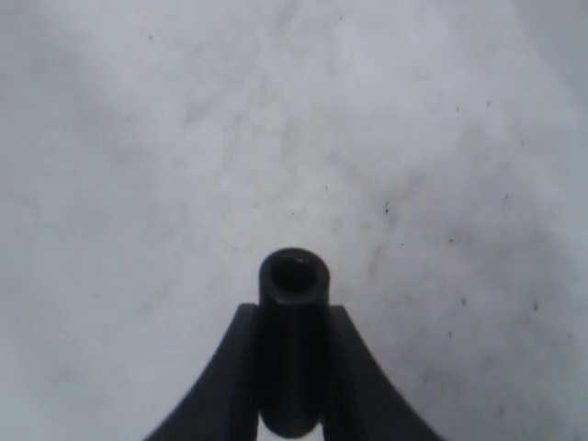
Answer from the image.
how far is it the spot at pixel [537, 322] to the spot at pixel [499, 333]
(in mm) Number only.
16

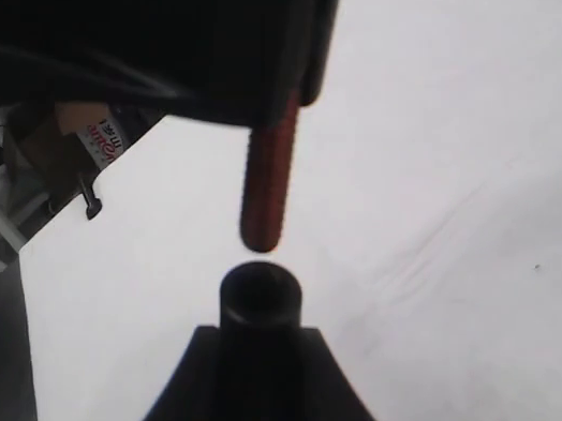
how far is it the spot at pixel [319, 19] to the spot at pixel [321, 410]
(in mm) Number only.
60

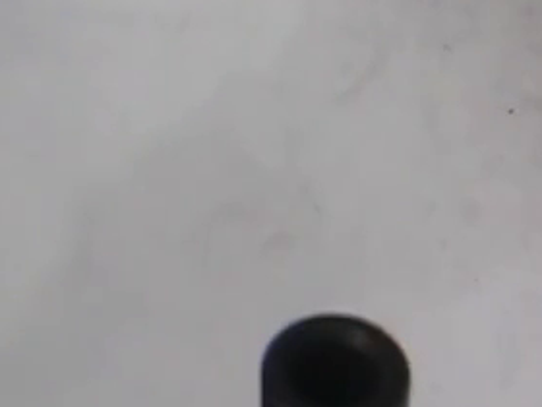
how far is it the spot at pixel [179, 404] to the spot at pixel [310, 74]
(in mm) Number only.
100

